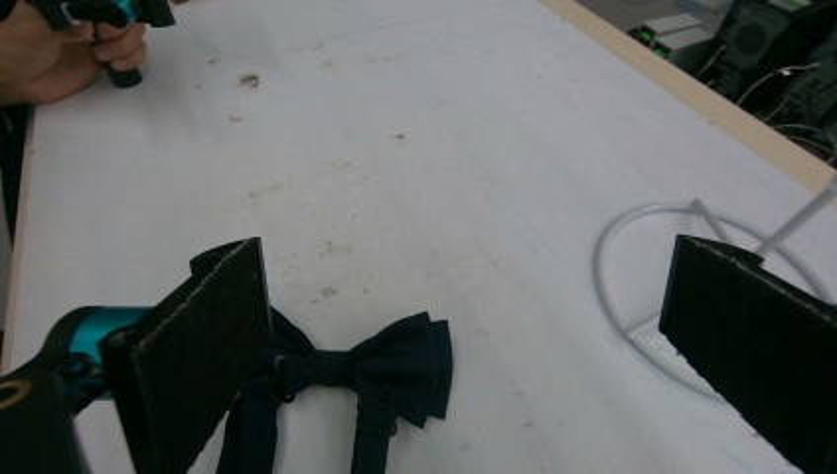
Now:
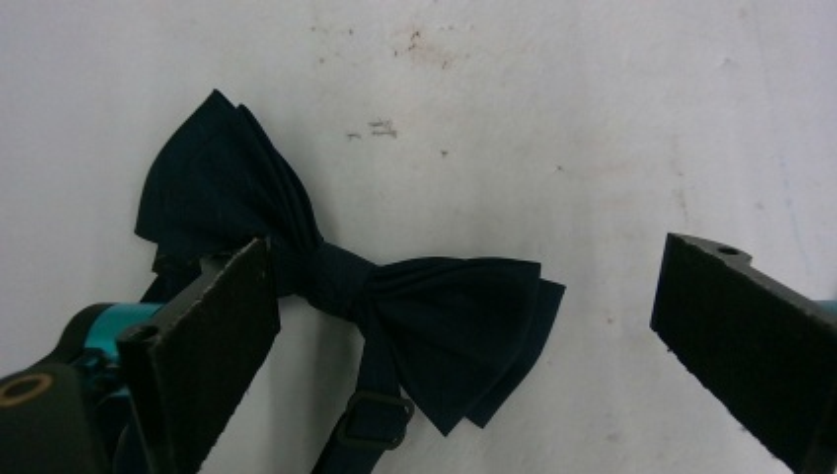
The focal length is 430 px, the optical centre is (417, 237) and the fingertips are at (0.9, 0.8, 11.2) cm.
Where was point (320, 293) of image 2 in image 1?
[324, 379]
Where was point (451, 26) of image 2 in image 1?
[345, 234]
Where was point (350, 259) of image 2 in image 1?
[335, 356]
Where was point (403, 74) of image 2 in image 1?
[329, 263]
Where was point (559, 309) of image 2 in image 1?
[450, 332]
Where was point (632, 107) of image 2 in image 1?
[450, 234]
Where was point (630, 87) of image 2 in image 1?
[445, 226]
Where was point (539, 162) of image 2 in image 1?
[416, 276]
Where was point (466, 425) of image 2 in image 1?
[433, 421]
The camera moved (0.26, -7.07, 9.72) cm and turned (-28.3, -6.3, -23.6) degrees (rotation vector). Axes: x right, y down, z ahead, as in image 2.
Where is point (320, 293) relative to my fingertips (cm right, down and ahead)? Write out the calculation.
Match in image 1: (324, 379)
Lens distortion: small
Without the rotation = (324, 379) rotated by (28.3, 6.3, 23.6) degrees = (369, 128)
Shift in y = 128 - 293 = -165 px
Pixels from centre = 128 - 237 = -109 px
Depth = (focal length × move down - pixels from centre × move ahead) / shift = (430 × (-7.07) - (-109) × 9.72) / (-165) = (-3040.1 - (-1059.48)) / (-165) = -1980.62 / (-165) = 12.0 cm
Right of the camera = (x - centre x) × depth / focal length = (320 - 417) × 12.0 / 430 = -2.7 cm
Down from the camera = (y - centre y) × depth / focal length = (293 - 237) × 12.0 / 430 = 1.6 cm
From the fingertips = (right, down, depth) - fingertips = (-2.7, 1.6, 12.0) - (0.9, 0.8, 11.2) = (-3.6, 0.8, 0.8) cm
Between the fingers? maybe
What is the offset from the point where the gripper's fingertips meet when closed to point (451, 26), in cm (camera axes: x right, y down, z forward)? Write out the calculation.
Match in image 1: (345, 234)
Lens distortion: small
Without the rotation = (345, 234) rotated by (28.3, 6.3, 23.6) degrees = (442, -15)
Shift in y = -15 - 26 = -41 px
Pixels from centre = -15 - 237 = -252 px
Depth = (focal length × move down - pixels from centre × move ahead) / shift = (430 × (-7.07) - (-252) × 9.72) / (-41) = (-3040.1 - (-2449.44)) / (-41) = -590.66 / (-41) = 14.4 cm
Right of the camera = (x - centre x) × depth / focal length = (451 - 417) × 14.4 / 430 = 1.1 cm
Down from the camera = (y - centre y) × depth / focal length = (26 - 237) × 14.4 / 430 = -7.1 cm
From the fingertips = (right, down, depth) - fingertips = (1.1, -7.1, 14.4) - (0.9, 0.8, 11.2) = (0.2, -7.9, 3.2) cm
Between the fingers? no
